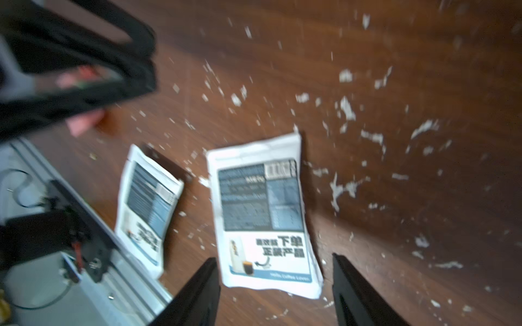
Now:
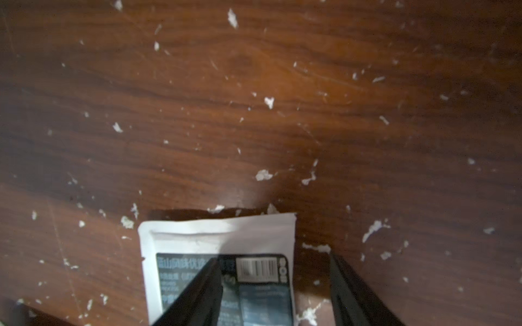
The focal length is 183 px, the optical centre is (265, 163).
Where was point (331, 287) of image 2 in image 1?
on the gripper
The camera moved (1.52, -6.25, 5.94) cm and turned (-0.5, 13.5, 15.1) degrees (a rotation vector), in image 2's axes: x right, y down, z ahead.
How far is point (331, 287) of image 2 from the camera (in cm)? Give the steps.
Same point in image 1: it moves with the camera, so can't triangulate
Estimated depth ≈ 6.9 cm
